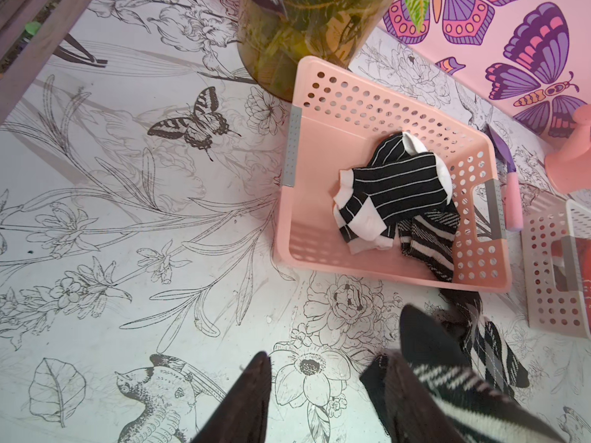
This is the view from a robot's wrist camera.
Per the end effector's camera, does it need to go up or down to point at the pink basket at (346,112)? Answer: Move the hand up.
The pink basket at (346,112) is to the right of the end effector, true? Reply YES or NO. Answer: YES
Along the approach direction, how far is the pink basket at (346,112) past the fingertips? Answer: Looks like 11.8 inches.
